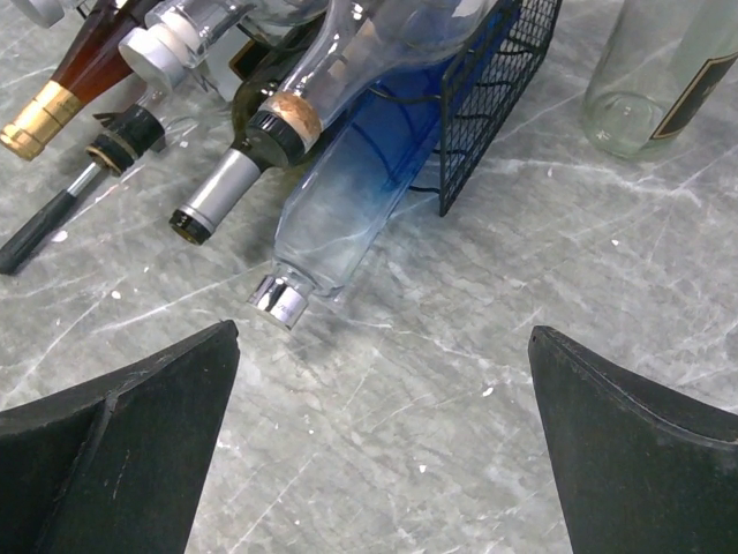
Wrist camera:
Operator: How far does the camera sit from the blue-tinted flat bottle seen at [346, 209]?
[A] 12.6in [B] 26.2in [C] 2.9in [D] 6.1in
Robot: [A] 12.6in
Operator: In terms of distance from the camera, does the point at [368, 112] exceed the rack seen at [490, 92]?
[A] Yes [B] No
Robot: [B] No
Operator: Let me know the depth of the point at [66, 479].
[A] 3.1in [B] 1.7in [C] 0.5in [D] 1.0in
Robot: [A] 3.1in
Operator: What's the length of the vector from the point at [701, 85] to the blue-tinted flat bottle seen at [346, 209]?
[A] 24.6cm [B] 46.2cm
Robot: [A] 24.6cm
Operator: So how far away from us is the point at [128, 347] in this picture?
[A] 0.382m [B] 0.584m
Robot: [A] 0.382m
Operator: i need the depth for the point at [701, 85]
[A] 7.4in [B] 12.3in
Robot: [B] 12.3in
